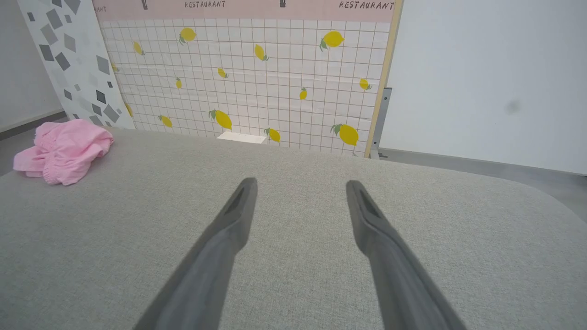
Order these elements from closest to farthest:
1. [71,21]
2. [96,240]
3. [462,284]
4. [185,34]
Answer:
[462,284], [96,240], [185,34], [71,21]

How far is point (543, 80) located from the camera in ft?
2.749

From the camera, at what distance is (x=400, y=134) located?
1.090 m

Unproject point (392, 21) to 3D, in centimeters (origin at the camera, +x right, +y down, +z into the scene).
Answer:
(32.5, -47.1, 73.4)

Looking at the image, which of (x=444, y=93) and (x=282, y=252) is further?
(x=444, y=93)

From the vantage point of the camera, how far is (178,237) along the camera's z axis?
28.1 centimetres

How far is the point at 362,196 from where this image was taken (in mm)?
95

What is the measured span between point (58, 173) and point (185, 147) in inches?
8.25

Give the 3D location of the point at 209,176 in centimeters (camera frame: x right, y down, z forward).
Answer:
(-14.4, 2.2, 38.8)

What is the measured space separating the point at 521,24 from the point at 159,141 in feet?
4.114

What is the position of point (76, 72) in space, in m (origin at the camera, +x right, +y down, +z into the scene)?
(-1.175, -0.496, 1.170)

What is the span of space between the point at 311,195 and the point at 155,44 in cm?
106.3

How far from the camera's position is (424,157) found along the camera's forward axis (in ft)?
3.663

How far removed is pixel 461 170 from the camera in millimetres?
1089

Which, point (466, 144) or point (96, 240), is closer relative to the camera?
point (96, 240)

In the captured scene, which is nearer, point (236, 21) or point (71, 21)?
point (236, 21)

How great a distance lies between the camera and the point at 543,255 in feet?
0.886

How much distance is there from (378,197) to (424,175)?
140 mm

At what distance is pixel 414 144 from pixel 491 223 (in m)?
0.856

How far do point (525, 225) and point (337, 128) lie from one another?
70.9 cm

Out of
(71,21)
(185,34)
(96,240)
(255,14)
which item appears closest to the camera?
(96,240)

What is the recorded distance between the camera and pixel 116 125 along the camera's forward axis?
128.4cm

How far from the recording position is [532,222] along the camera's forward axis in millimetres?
326
